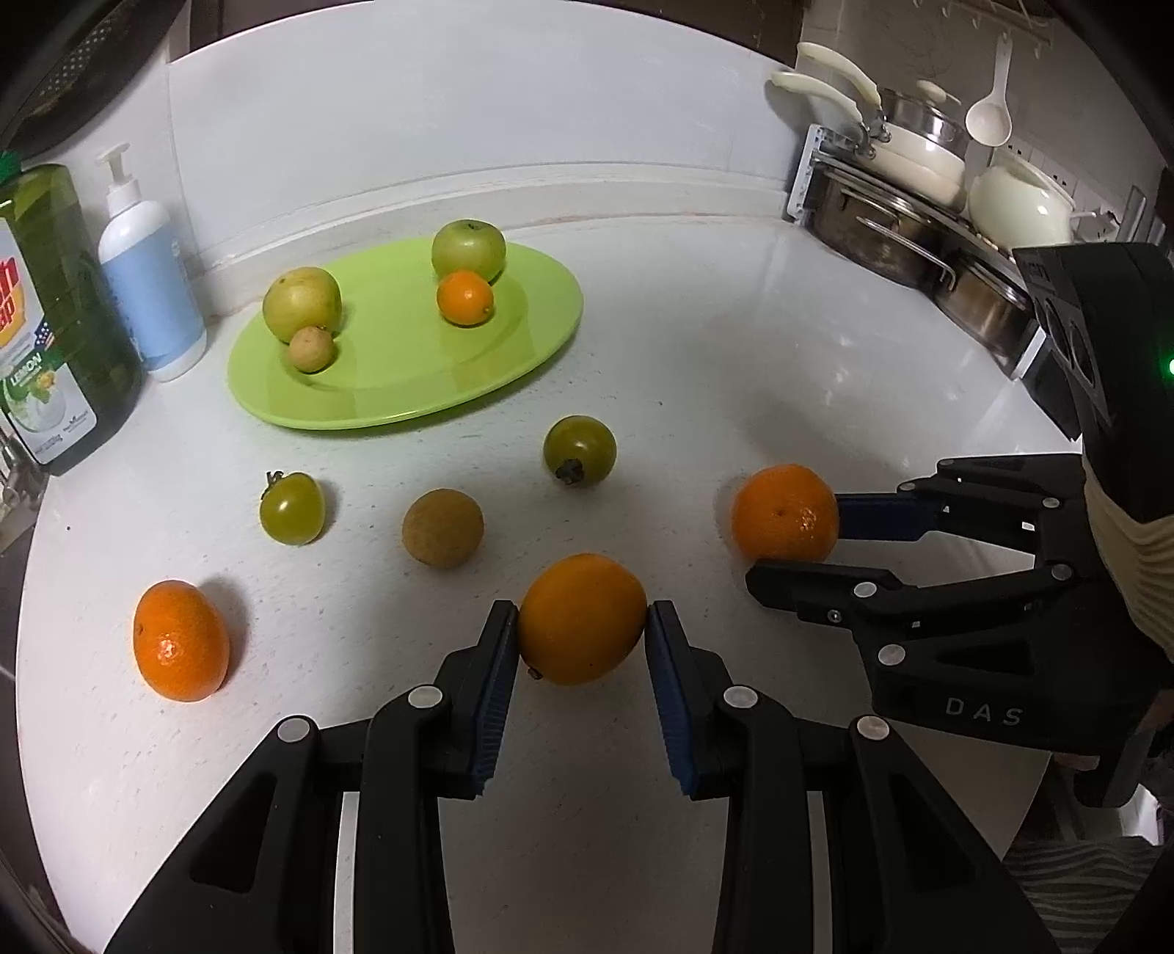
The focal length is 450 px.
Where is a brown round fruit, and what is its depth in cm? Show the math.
Location: (442, 529)
Endpoints: (424, 564), (461, 492)
Size in the image = sqrt((461 - 424)**2 + (564 - 492)**2) = 81 px
Real size ~ 2.7 cm
Depth = focal length * real size / size in the image = 450 * 2.7 / 81 = 15.0 cm
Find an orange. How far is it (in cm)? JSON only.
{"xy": [582, 621], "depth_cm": 10.5}
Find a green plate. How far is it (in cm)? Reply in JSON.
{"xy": [469, 366], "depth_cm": 21.1}
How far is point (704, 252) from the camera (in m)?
0.37
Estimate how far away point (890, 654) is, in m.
0.08
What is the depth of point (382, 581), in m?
0.15
